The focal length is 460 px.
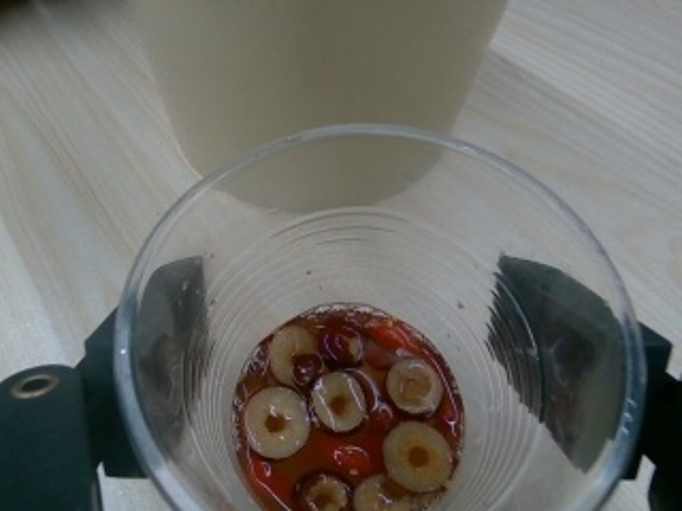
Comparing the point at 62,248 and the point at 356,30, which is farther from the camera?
the point at 62,248

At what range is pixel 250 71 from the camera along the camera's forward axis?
140 millimetres

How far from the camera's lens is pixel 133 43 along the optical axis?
25.0 centimetres

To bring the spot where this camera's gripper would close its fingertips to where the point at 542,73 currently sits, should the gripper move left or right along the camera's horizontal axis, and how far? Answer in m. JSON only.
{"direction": "right", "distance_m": 0.107}

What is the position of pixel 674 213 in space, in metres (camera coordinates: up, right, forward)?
(0.018, 0.141, 0.206)

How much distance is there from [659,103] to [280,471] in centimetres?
26.6

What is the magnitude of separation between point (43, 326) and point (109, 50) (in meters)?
0.167

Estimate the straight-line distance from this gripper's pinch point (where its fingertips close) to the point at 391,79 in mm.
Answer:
74

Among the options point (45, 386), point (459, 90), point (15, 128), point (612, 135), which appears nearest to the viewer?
point (45, 386)

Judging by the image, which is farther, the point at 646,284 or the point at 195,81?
the point at 646,284

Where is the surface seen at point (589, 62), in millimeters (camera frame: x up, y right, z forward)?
(107, 136, 265)

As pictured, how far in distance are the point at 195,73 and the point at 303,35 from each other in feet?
0.145

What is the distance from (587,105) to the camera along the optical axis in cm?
24.3

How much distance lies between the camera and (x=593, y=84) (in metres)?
0.254

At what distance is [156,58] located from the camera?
160 mm

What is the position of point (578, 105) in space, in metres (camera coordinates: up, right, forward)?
(0.076, 0.120, 0.243)

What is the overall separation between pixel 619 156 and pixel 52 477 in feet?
0.816

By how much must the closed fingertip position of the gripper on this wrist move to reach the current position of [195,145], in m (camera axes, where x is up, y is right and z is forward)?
(0.054, -0.061, 0.073)

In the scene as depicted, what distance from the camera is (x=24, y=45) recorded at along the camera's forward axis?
0.243 meters

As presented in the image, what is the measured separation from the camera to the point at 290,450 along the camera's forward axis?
0.291ft

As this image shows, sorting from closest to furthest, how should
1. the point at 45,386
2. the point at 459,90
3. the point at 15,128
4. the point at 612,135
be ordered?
the point at 45,386 < the point at 459,90 < the point at 15,128 < the point at 612,135

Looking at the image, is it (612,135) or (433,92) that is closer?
(433,92)

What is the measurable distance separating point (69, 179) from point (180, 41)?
0.091 m

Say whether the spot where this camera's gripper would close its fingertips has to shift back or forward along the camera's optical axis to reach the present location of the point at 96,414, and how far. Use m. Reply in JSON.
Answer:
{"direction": "back", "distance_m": 0.049}

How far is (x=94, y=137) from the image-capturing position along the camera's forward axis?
0.208m

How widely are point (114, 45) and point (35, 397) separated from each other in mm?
247

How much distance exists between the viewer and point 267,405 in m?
0.092
